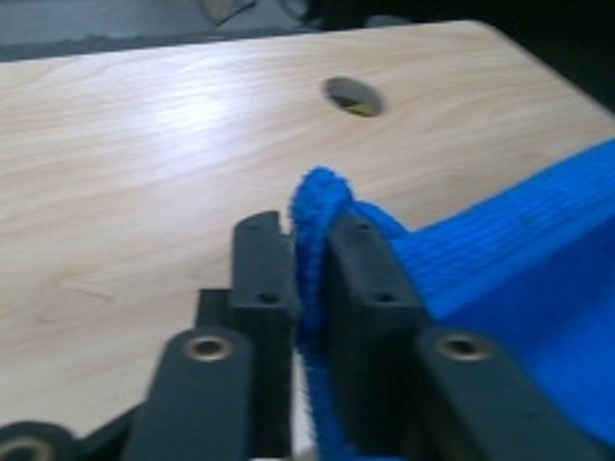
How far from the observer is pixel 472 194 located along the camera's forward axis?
0.388 m

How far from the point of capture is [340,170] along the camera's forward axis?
0.358m

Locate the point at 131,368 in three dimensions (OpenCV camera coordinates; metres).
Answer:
(-0.072, 0.056, 0.224)

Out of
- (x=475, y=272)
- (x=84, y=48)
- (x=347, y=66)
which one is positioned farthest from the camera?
(x=84, y=48)

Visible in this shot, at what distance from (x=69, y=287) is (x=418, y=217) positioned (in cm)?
20.7

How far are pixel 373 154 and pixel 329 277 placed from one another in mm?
294

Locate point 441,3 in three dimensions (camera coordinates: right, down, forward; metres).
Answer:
(0.342, -0.587, 1.504)

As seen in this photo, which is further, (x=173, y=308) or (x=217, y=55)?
(x=217, y=55)

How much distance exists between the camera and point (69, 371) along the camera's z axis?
0.704 feet

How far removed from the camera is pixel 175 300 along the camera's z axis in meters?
0.253

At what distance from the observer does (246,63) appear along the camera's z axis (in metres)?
0.410

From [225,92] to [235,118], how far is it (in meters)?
0.028

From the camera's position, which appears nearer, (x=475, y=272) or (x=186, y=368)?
(x=186, y=368)

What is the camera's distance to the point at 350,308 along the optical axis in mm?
81

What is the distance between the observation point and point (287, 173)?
341mm

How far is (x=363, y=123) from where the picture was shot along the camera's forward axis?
0.404m

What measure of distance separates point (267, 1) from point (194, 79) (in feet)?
5.092
